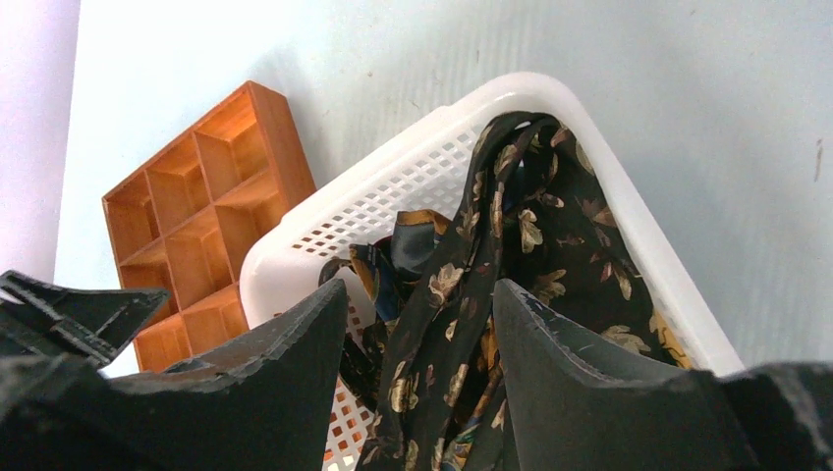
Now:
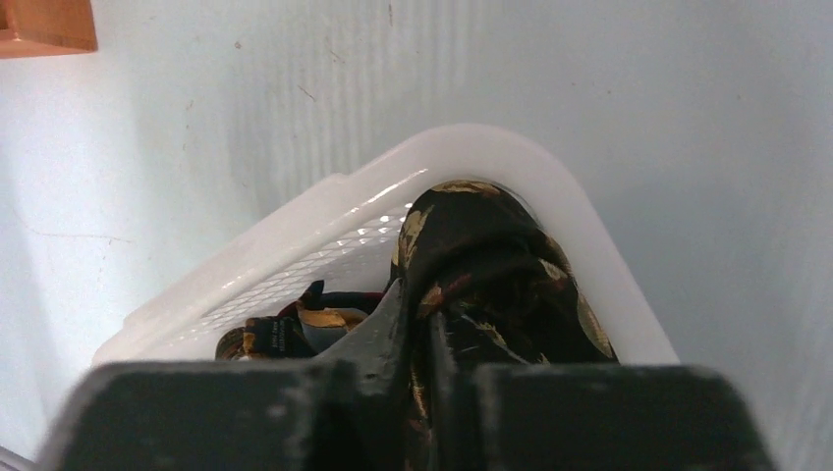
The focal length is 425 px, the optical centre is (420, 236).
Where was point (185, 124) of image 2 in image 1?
[320, 125]
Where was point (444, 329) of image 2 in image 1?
on the gripper
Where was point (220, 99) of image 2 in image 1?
[350, 109]
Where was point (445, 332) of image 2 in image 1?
on the gripper
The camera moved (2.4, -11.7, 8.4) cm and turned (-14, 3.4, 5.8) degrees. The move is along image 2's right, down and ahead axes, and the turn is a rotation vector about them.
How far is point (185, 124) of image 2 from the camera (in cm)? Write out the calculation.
Same point in image 1: (320, 125)
Lens distortion: small
Corrected for the turn = (320, 125) rotated by (14, -3.4, -5.8) degrees = (264, 15)
Parallax in y = 15 - 124 = -109 px
Pixels from centre = 15 - 236 = -221 px
Depth = (focal length * move down - pixels from centre * move ahead) / parallax = (425 * (-11.7) - (-221) * 8.4) / (-109) = (-4972.5 - (-1856.4)) / (-109) = -3116.1 / (-109) = 28.6 cm
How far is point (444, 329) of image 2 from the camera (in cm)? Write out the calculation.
Same point in image 1: it moves with the camera, so can't triangulate
Depth by eye: about 9.6 cm
